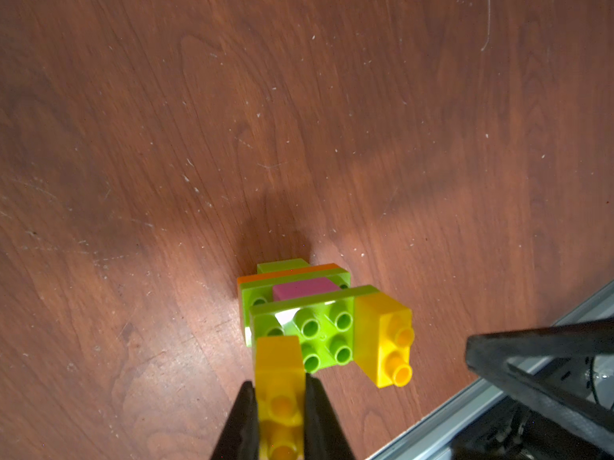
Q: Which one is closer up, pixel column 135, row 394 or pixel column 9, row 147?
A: Out of pixel column 135, row 394 and pixel column 9, row 147, closest to the camera is pixel column 9, row 147.
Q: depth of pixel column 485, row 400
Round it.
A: Pixel column 485, row 400 is at a depth of 0.30 m.
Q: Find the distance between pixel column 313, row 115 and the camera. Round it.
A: Pixel column 313, row 115 has a depth from the camera of 0.18 m.
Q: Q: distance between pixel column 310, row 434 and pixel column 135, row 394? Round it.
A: Between pixel column 310, row 434 and pixel column 135, row 394, the distance is 0.16 m.
